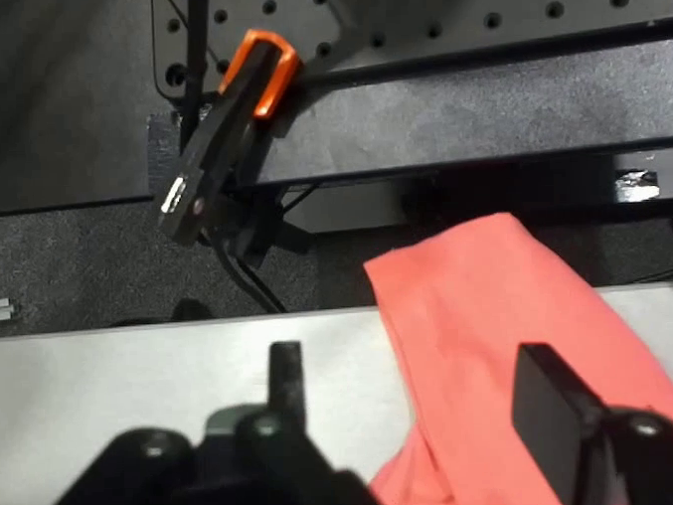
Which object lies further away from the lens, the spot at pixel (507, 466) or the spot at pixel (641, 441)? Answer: The spot at pixel (507, 466)
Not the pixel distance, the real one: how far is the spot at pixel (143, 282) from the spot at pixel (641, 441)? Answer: Roughly 121.1 cm
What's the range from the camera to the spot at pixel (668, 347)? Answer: Roughly 35.8 cm
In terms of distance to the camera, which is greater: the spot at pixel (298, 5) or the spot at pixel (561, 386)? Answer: The spot at pixel (298, 5)
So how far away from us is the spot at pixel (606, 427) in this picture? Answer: Roughly 12.8 cm
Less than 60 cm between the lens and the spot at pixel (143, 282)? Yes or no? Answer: No
